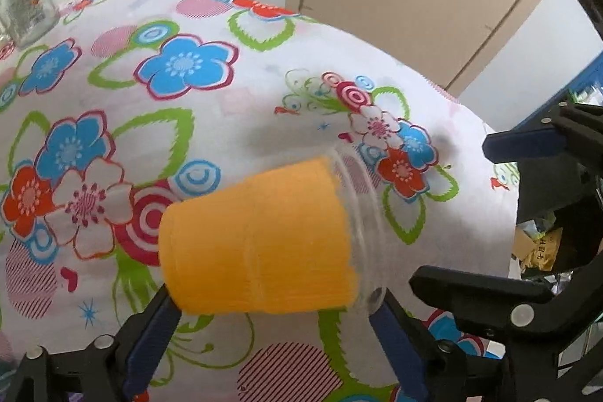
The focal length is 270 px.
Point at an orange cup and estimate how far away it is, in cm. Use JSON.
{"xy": [257, 242], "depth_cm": 8.9}
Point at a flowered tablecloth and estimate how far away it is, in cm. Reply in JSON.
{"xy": [271, 53], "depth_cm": 19.7}
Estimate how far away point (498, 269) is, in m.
0.163
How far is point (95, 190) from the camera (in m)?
0.153
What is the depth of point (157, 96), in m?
0.176
